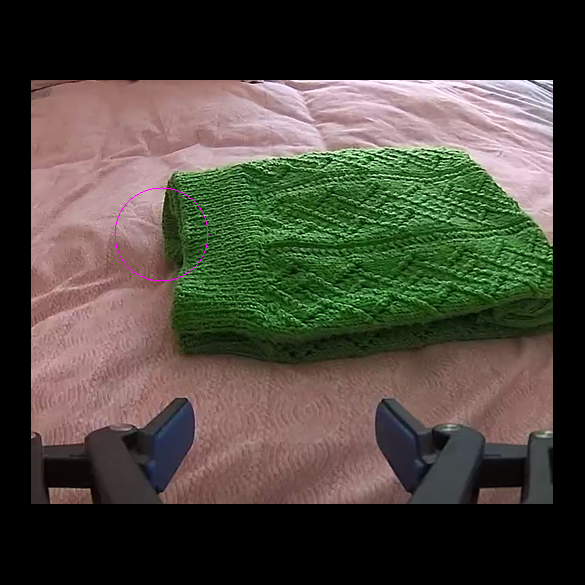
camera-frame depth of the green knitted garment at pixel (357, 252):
11.2 inches
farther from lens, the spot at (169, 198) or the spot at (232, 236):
the spot at (169, 198)
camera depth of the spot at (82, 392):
8.9 inches
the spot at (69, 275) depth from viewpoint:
12.8 inches
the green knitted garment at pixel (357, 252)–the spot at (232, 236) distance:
3.2 inches
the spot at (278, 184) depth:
12.9 inches
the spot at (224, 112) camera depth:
23.1 inches
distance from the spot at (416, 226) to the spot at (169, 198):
7.4 inches
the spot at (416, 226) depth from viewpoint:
11.6 inches
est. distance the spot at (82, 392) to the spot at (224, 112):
18.8 inches
